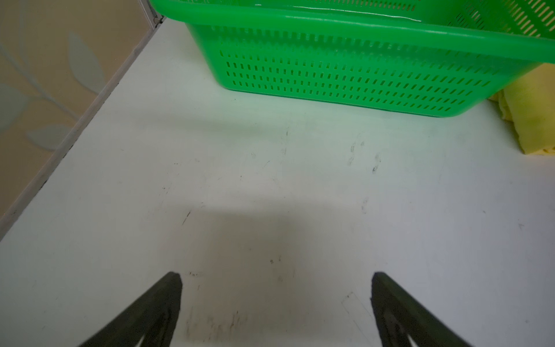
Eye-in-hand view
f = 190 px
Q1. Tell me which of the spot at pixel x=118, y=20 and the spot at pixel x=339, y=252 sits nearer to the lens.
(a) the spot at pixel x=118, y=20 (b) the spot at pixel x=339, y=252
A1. (b)

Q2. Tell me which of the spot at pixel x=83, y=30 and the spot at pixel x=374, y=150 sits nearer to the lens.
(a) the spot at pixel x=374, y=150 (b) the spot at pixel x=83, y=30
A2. (a)

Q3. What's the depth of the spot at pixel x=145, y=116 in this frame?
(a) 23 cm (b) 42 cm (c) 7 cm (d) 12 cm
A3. (a)

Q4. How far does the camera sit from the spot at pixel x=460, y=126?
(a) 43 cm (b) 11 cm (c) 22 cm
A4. (c)

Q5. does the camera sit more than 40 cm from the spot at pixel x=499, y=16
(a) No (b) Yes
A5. (a)

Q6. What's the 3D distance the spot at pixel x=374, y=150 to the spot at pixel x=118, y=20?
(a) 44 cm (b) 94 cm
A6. (a)

